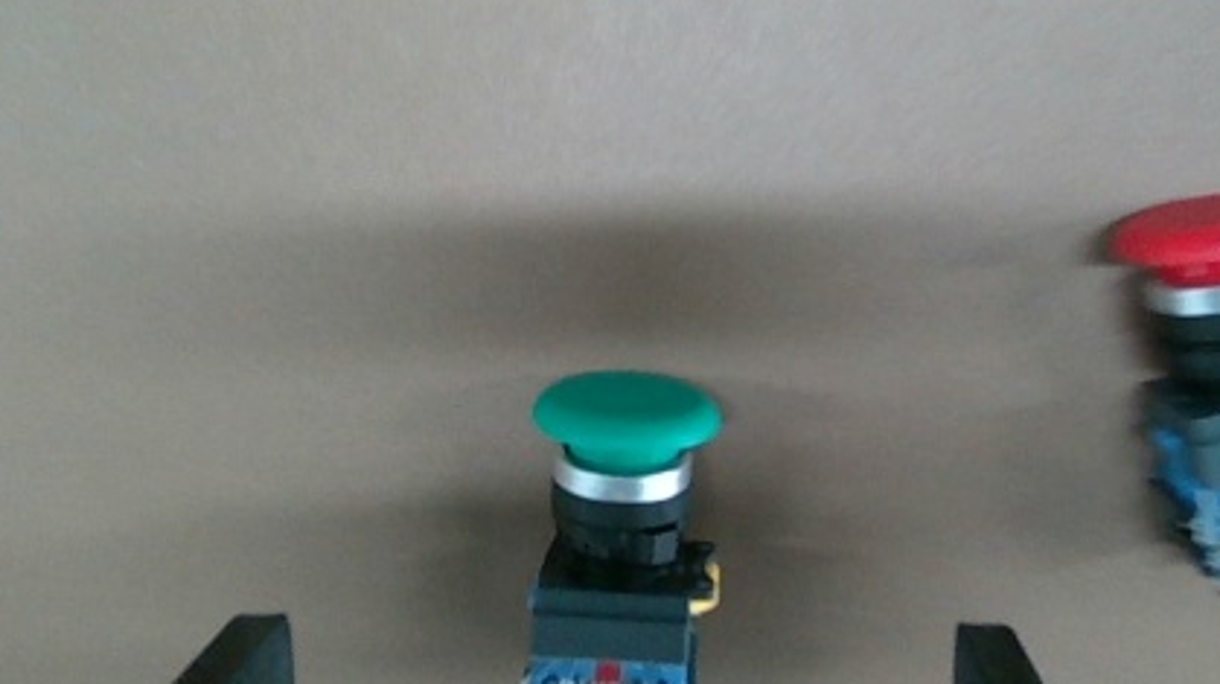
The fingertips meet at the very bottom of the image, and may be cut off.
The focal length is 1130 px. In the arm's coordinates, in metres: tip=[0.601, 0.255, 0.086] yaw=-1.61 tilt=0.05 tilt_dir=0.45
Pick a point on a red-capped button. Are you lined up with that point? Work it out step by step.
Red-capped button: at (1209, 240)
Going straight down, the gripper lands at: (661, 510)
Error right in the image ≈ 0.111 m
Error up in the image ≈ 0.054 m
Image right, in the arm's axes = (cos(yaw), sin(yaw)) = (cos(-1.61), sin(-1.61)) = (-0.039, -0.999)
Image up, in the arm's axes = (-sin(yaw), cos(yaw)) = (0.999, -0.039)
Move = error right · image right + error up · image up = 0.111 · (-0.039, -0.999) + 0.054 · (0.999, -0.039) = (0.050, -0.113) m
New position = tip + move = (0.601, 0.255) + (0.050, -0.113) = (0.651, 0.142) m
Distance to move = √(0.050² + (-0.113)²) = 0.124 m
Lined up (within 0.02 m)? 0.124 ≥ 0.02, so no
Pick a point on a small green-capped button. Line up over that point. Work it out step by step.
Small green-capped button: at (621, 420)
Going straight down, the gripper lands at: (661, 510)
Error right in the image ≈ -0.008 m
Error up in the image ≈ 0.019 m
Image right, in the arm's axes = (cos(yaw), sin(yaw)) = (cos(-1.61), sin(-1.61)) = (-0.039, -0.999)
Image up, in the arm's axes = (-sin(yaw), cos(yaw)) = (0.999, -0.039)
Move = error right · image right + error up · image up = -0.008 · (-0.039, -0.999) + 0.019 · (0.999, -0.039) = (0.019, 0.007) m
New position = tip + move = (0.601, 0.255) + (0.019, 0.007) = (0.620, 0.262) m
Distance to move = √(0.019² + 0.007²) = 0.02025 m
Lined up already (within 0.02 m)? 0.02025 ≥ 0.02, so no
